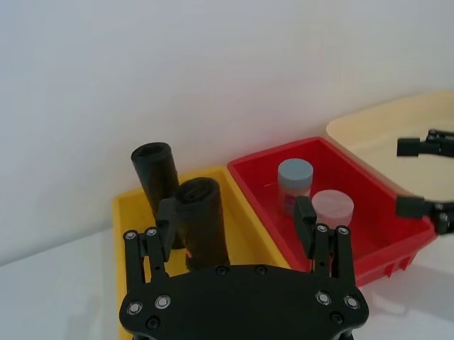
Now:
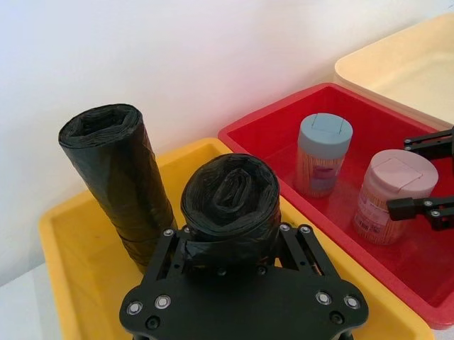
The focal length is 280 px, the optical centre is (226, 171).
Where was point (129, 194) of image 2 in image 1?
[159, 189]
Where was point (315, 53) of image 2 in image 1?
[314, 114]
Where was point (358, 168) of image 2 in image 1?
hidden
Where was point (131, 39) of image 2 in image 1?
[178, 105]
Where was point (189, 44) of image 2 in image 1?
[214, 108]
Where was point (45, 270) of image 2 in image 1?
[109, 232]
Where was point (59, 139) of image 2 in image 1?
[131, 157]
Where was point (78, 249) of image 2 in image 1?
[130, 222]
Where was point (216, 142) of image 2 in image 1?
[224, 170]
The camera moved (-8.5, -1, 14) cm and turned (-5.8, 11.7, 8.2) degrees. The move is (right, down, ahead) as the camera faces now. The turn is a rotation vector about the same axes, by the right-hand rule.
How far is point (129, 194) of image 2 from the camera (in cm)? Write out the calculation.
In image 1: (159, 189)
Lens distortion: small
With the camera's turn undone = (159, 189) rotated by (5.8, -11.7, -8.2) degrees = (97, 175)
Parallax in x = 97 − 129 = -32 px
Pixels from centre = 97 − 226 = -129 px
Depth = (focal length × move right − pixels from centre × move ahead) ÷ parallax = (280 × (-8.5) − (-129) × 14) ÷ (-32) = (-2380 − (-1806)) ÷ (-32) = -574 ÷ (-32) = 17.9 cm
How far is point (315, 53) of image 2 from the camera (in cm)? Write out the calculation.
In image 1: (314, 114)
Lens distortion: small
With the camera's turn undone = (314, 114) rotated by (5.8, -11.7, -8.2) degrees = (245, 79)
Parallax in x = 245 − 315 = -70 px
Pixels from centre = 245 − 226 = 19 px
Depth = (focal length × move right − pixels from centre × move ahead) ÷ parallax = (280 × (-8.5) − 19 × 14) ÷ (-70) = (-2380 − 266) ÷ (-70) = -2646 ÷ (-70) = 37.8 cm
